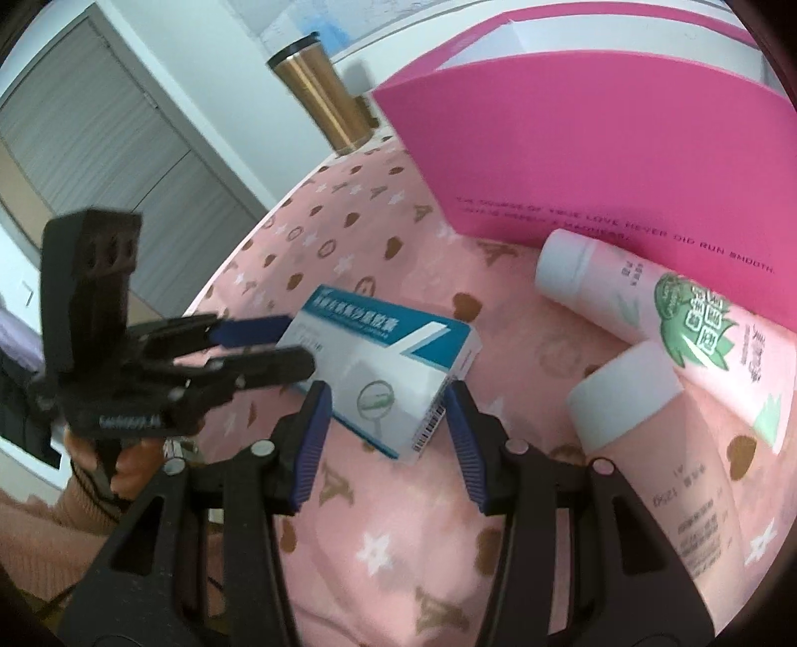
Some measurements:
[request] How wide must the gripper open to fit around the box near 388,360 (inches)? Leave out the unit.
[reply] 2.2
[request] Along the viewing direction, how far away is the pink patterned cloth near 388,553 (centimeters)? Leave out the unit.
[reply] 9.2
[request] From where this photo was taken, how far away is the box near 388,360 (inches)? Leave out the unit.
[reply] 4.9
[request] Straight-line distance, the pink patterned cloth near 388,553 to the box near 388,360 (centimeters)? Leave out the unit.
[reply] 8.1
